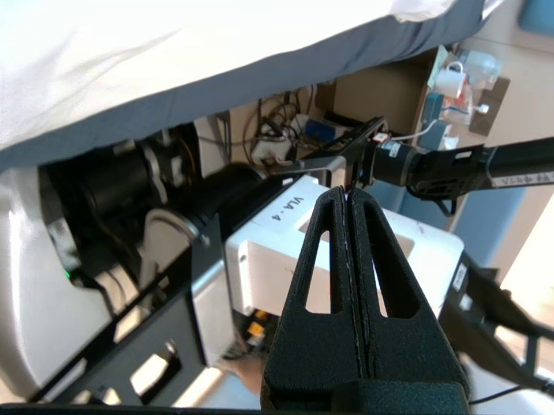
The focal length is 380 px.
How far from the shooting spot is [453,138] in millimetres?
1453

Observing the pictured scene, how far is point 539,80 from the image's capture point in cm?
135.8

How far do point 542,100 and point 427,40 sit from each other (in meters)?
0.902

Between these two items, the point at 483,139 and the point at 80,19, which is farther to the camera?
the point at 483,139

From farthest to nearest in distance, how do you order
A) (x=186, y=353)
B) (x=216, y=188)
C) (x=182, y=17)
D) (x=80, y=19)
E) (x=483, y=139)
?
(x=483, y=139) > (x=216, y=188) > (x=186, y=353) > (x=182, y=17) > (x=80, y=19)

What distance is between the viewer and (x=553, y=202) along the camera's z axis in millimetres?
1505

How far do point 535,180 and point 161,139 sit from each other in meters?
0.677

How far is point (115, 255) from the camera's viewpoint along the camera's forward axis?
2.562 ft

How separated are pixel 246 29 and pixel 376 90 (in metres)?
1.284

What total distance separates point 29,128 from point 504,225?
6.175 ft

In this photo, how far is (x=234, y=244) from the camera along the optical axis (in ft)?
1.485

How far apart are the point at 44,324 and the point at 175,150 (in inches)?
15.65

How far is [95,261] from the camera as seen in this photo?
759 mm

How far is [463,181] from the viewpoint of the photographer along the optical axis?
63.1 centimetres

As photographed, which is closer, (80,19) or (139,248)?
(80,19)

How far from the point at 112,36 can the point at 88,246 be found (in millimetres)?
664

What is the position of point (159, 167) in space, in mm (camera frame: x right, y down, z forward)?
(-237, -82, 796)

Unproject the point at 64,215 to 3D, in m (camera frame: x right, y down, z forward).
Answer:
(-0.359, 0.014, 0.678)

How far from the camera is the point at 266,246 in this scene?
44.7 cm

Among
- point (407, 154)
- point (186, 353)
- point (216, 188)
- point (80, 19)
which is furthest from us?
point (407, 154)

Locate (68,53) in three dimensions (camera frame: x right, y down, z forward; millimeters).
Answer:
(-75, -56, 145)

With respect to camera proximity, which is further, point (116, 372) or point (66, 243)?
point (66, 243)

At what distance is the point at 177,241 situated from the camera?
20.81 inches
